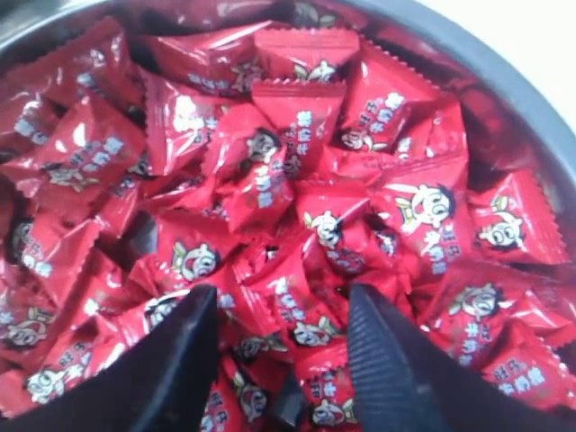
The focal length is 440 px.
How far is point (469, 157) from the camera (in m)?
0.147
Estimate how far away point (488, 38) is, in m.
0.164
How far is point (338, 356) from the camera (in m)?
0.129
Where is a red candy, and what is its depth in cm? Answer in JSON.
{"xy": [515, 222], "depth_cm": 13.7}
